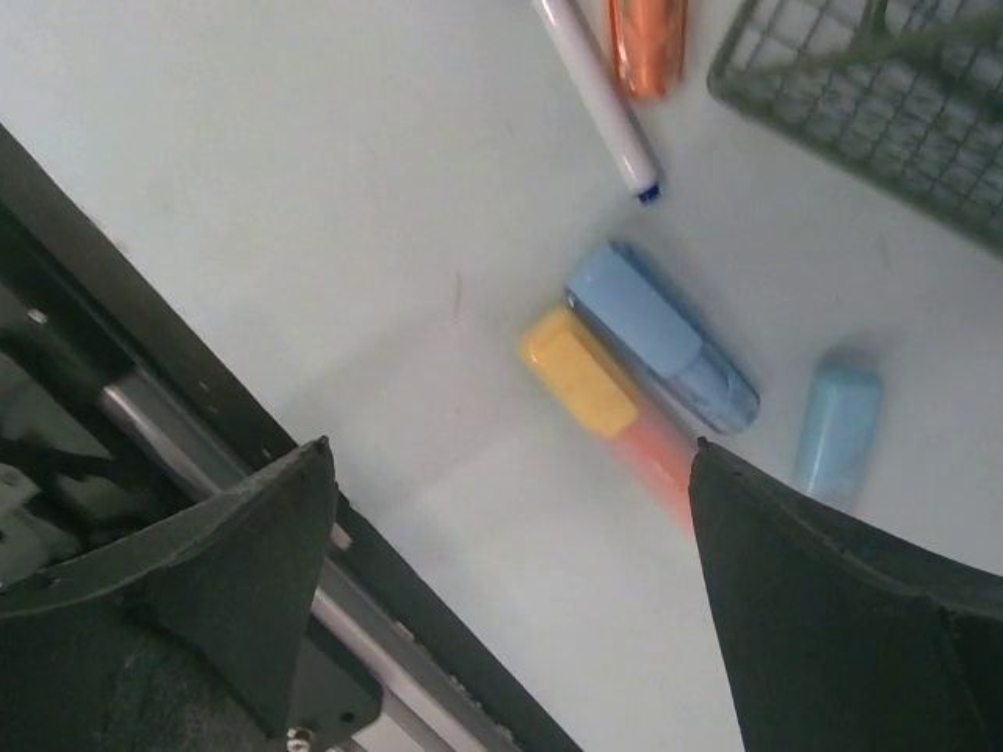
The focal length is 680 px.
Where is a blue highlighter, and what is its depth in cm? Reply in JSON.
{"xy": [626, 301], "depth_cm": 22.1}
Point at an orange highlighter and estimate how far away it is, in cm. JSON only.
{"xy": [564, 353], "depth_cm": 22.3}
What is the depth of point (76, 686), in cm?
5.9
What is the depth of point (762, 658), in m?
0.105
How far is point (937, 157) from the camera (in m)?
0.221
